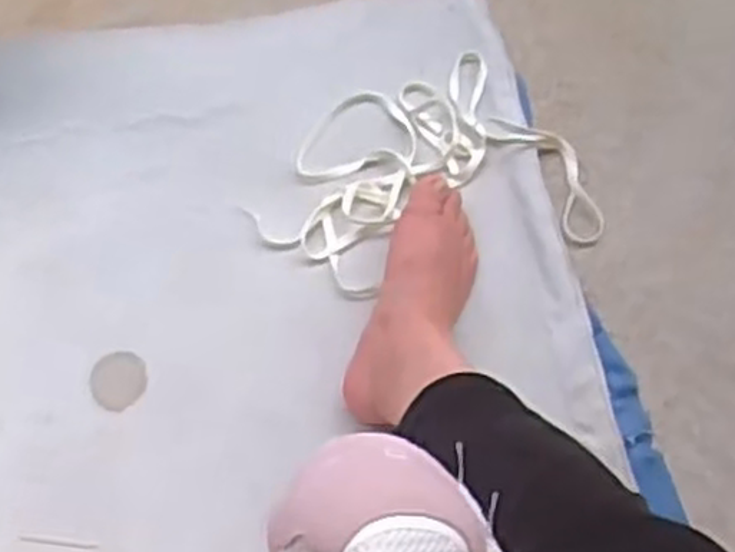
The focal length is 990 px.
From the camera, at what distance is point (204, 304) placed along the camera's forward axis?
837 millimetres

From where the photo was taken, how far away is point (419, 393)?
2.172ft

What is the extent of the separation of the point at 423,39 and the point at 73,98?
0.312 meters

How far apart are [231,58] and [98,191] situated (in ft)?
0.527

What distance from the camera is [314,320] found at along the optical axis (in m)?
0.819

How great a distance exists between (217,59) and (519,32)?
0.912ft

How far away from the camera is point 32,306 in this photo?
0.836 m

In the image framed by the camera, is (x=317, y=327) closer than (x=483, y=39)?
Yes

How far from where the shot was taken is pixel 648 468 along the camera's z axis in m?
0.749

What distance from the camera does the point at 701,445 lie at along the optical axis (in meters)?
0.762

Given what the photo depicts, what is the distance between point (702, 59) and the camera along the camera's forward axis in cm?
87.0

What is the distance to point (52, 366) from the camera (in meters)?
0.831

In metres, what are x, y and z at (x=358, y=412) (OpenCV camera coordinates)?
(-0.006, 0.103, 0.749)

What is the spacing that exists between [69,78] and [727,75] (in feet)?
1.851

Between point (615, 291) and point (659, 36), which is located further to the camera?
point (659, 36)

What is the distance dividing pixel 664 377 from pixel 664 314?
0.052m

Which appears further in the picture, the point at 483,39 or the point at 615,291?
the point at 483,39

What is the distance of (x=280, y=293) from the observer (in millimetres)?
829

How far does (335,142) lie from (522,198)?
0.168 meters

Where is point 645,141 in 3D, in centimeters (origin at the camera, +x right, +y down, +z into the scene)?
(23.8, -11.5, 84.8)

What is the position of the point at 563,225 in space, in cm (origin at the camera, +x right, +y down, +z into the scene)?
(16.4, -4.2, 82.9)
